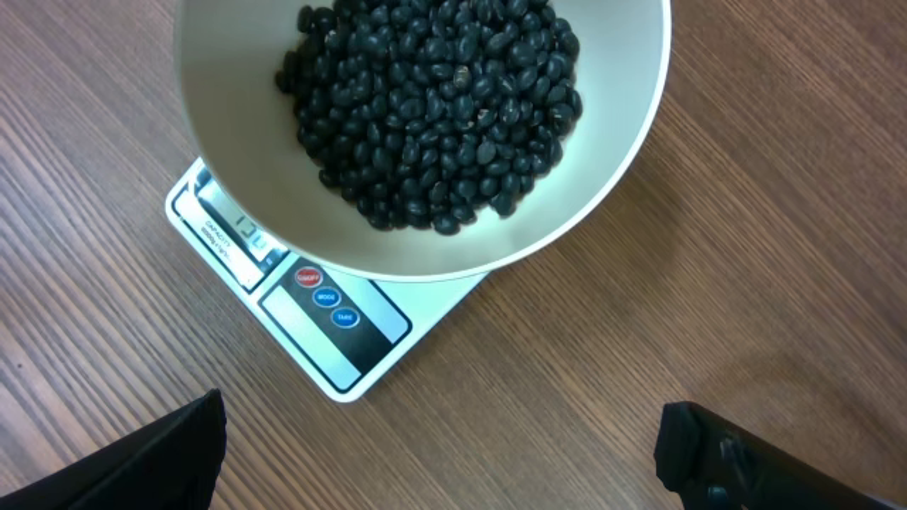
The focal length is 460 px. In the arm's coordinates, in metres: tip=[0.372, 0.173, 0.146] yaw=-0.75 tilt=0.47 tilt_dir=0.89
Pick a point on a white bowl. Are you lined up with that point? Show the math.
White bowl: pixel (237, 34)
Spot straight below the gripper: (459, 328)
Error right in the picture ≈ -0.087 m
Error up in the picture ≈ 0.124 m
Picture right, in the arm's axes = (cos(yaw), sin(yaw)) = (cos(-0.75), sin(-0.75)) = (0.732, -0.682)
Picture up, in the arm's axes = (-sin(yaw), cos(yaw)) = (0.682, 0.732)
Move = error right × picture right + error up × picture up = -0.087 × (0.732, -0.682) + 0.124 × (0.682, 0.732) = (0.021, 0.150) m
New position = tip + move = (0.372, 0.173) + (0.021, 0.150) = (0.393, 0.323) m
Distance to move = √(0.021² + 0.150²) = 0.151 m
Lined up (within 0.02 m)? 0.151 ≥ 0.02, so no
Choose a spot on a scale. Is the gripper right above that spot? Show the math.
Scale: pixel (347, 320)
Spot straight below the gripper: (459, 328)
Error right in the picture ≈ -0.056 m
Error up in the picture ≈ 0.006 m
Picture right, in the arm's axes = (cos(yaw), sin(yaw)) = (cos(-0.75), sin(-0.75)) = (0.732, -0.682)
Picture up, in the arm's axes = (-sin(yaw), cos(yaw)) = (0.682, 0.732)
Move = error right × picture right + error up × picture up = -0.056 × (0.732, -0.682) + 0.006 × (0.682, 0.732) = (-0.037, 0.043) m
New position = tip + move = (0.372, 0.173) + (-0.037, 0.043) = (0.335, 0.216) m
Distance to move = √((-0.037)² + 0.043²) = 0.057 m
Lined up (within 0.02 m)? 0.057 ≥ 0.02, so no
